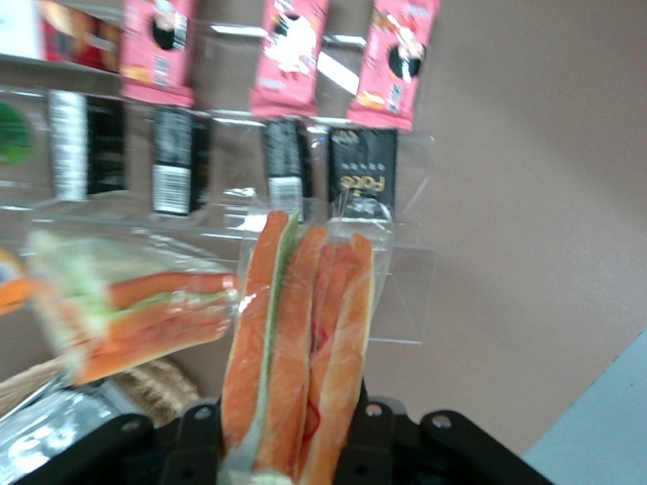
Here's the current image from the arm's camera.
(1) Please identify which of point column 132, row 65 and the sandwich at column 298, row 334 is nearest the camera.
Solution: The sandwich at column 298, row 334.
(2) What is the distance between the camera and point column 70, row 459? [cm]
Solution: 8.9 centimetres.
(3) I want to know how far point column 445, row 311 is from the camera. [cm]
Solution: 45.0 centimetres.
